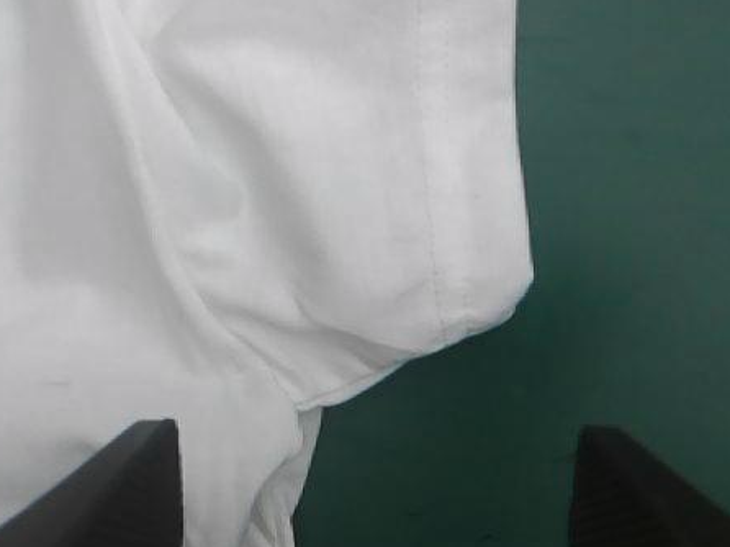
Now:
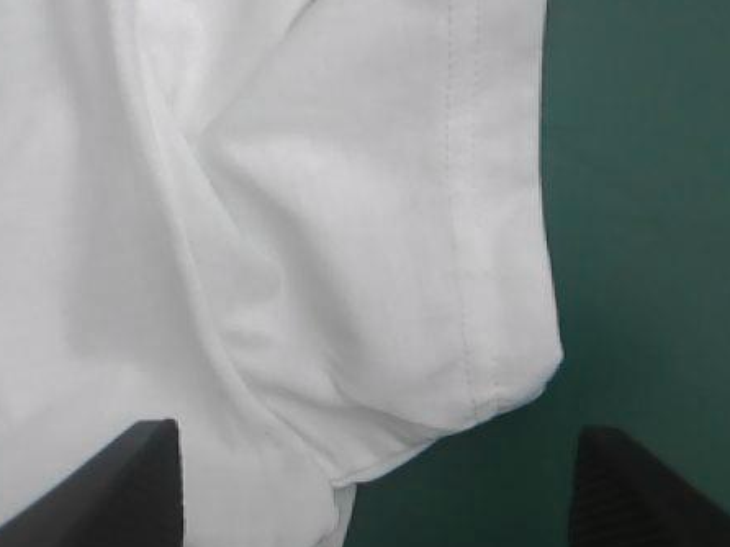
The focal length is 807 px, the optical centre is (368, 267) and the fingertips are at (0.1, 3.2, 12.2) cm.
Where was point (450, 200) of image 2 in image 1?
[421, 113]
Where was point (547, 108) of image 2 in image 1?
[522, 11]
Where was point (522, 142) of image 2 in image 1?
[496, 50]
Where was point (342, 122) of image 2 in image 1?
[306, 26]
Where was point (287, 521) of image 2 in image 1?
[249, 444]
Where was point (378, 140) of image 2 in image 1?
[345, 46]
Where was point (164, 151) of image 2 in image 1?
[115, 57]
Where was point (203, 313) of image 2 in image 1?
[161, 232]
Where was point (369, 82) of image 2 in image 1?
out of view
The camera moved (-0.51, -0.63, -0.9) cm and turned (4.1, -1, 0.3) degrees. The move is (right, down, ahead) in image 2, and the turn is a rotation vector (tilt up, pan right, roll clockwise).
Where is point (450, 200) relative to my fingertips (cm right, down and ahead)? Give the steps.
In image 1: (421, 113)
Lens distortion: small
Without the rotation = (421, 113) rotated by (-4.1, 1, -0.3) degrees = (434, 172)
Parallax in y = 172 - 200 = -28 px
Pixels from centre = 172 - 267 = -95 px
Depth = (focal length * move down - pixels from centre * move ahead) / parallax = (807 * (-0.63) - (-95) * (-0.9)) / (-28) = (-508.41 - 85.5) / (-28) = -593.91 / (-28) = 21.2 cm
Right of the camera = (x - centre x) * depth / focal length = (450 - 368) * 21.2 / 807 = 2.2 cm
Down from the camera = (y - centre y) * depth / focal length = (200 - 267) * 21.2 / 807 = -1.8 cm
Offset = (right, down, depth) - fingertips = (2.2, -1.8, 21.2) - (0.1, 3.2, 12.2) = (2.1, -5.0, 9.0) cm
Would closing now pinch that exact spot? no
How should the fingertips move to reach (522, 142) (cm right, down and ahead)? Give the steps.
In image 1: (496, 50)
Lens distortion: small
Without the rotation = (496, 50) rotated by (-4.1, 1, -0.3) degrees = (507, 110)
Parallax in y = 110 - 142 = -32 px
Pixels from centre = 110 - 267 = -157 px
Depth = (focal length * move down - pixels from centre * move ahead) / parallax = (807 * (-0.63) - (-157) * (-0.9)) / (-32) = (-508.41 - 141.3) / (-32) = -649.71 / (-32) = 20.3 cm
Right of the camera = (x - centre x) * depth / focal length = (522 - 368) * 20.3 / 807 = 3.9 cm
Down from the camera = (y - centre y) * depth / focal length = (142 - 267) * 20.3 / 807 = -3.1 cm
Offset = (right, down, depth) - fingertips = (3.9, -3.1, 20.3) - (0.1, 3.2, 12.2) = (3.8, -6.3, 8.1) cm
Would closing now pinch that exact spot? no
